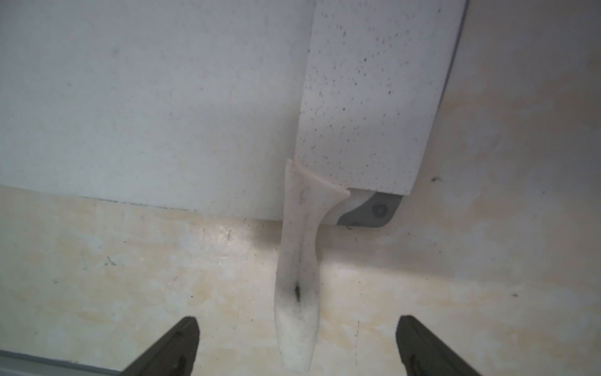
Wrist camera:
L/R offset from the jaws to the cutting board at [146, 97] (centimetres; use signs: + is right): -7.9
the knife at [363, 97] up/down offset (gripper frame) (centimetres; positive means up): 8.2
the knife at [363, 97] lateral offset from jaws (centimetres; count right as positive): 2.9
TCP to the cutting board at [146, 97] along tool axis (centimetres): 5.4
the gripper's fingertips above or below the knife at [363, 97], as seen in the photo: below
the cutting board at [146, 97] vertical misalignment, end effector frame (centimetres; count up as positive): 8.1
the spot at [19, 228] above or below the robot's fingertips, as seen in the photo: above
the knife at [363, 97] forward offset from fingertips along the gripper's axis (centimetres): 4.1
